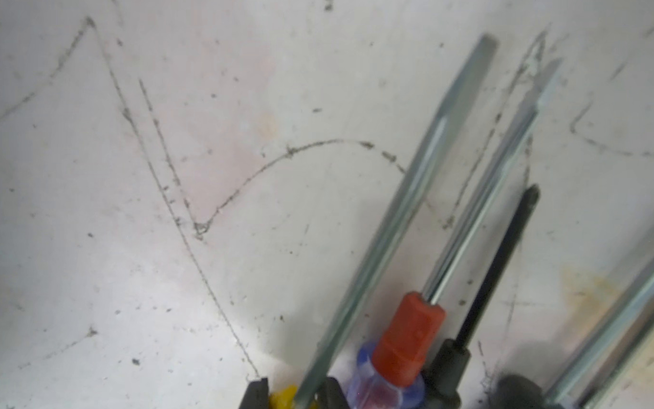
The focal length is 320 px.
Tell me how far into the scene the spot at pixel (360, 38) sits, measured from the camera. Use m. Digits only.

0.080

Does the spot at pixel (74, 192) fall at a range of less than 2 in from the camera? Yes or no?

no

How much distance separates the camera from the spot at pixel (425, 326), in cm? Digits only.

9.1

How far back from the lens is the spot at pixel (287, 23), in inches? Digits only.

3.0

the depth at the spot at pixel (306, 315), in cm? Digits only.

10.2

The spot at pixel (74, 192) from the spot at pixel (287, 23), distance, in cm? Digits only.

7.1

